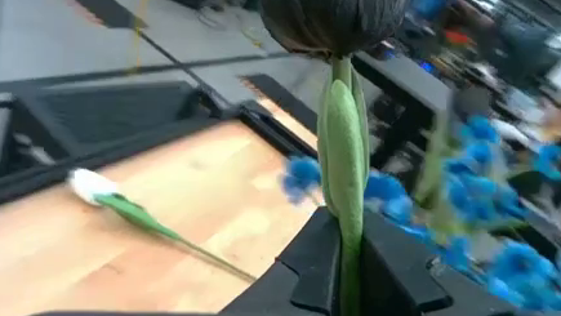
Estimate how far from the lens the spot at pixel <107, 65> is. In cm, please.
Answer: It's roughly 254.8 centimeters from the lens.
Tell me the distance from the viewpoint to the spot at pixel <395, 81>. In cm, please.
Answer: 133.5 centimeters or so.
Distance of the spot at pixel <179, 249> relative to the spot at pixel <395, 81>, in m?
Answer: That's roughly 1.023 meters.
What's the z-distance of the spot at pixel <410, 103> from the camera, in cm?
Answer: Its depth is about 133.9 centimeters.
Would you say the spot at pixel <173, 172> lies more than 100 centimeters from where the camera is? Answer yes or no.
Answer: no
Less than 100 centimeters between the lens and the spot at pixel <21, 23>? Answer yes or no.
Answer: no
